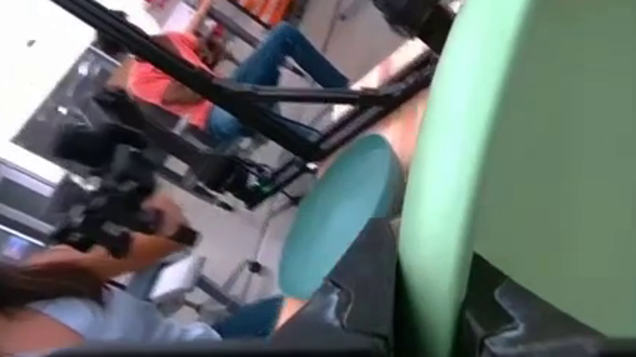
The distance between the lens and the spot at (39, 51) is 4.38 m.
The camera sees the spot at (54, 92) at a depth of 4.38 m.
Relative to the camera, the spot at (181, 11) sits at a depth of 4.20 m.
Along the optical axis, the spot at (28, 83) lies beyond the spot at (39, 323) by 3.38 m.
The spot at (54, 27) appears at a camera distance of 4.43 m.
